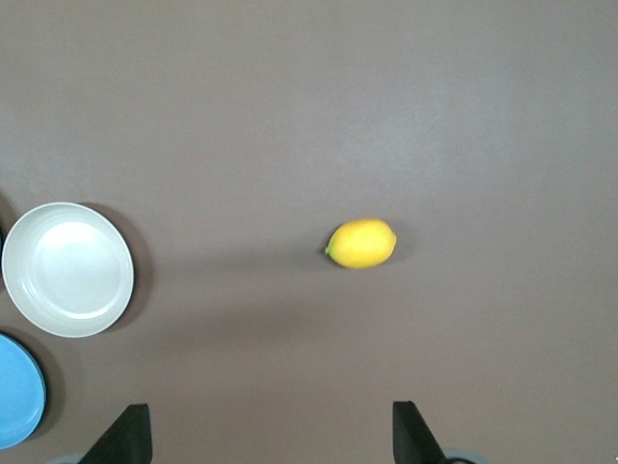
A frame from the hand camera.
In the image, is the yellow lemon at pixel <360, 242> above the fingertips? Yes.
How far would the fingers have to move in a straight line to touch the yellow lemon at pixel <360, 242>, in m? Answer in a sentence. The gap between the jaw tips and the yellow lemon at pixel <360, 242> is about 0.38 metres.
